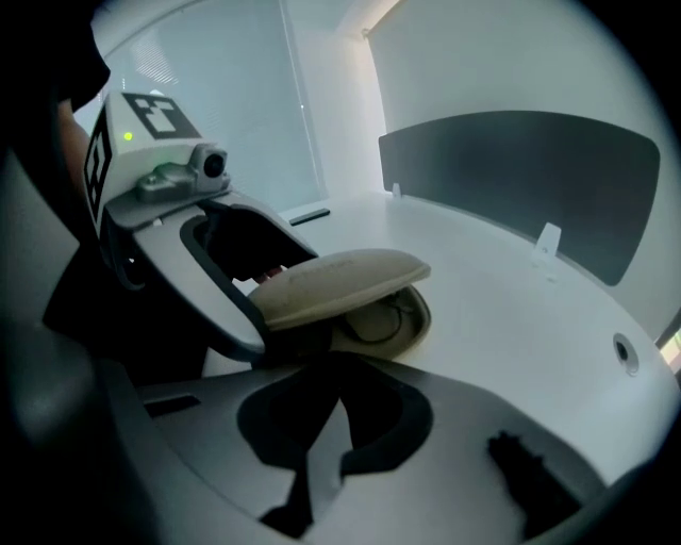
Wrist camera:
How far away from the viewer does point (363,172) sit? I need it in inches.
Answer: 32.6 inches
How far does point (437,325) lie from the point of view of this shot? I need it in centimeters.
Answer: 15.0 centimeters
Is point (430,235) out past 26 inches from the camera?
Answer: no
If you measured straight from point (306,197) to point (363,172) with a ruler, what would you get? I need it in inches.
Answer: 13.7 inches
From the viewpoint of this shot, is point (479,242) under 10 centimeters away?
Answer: no
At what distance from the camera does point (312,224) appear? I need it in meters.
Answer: 0.501 meters
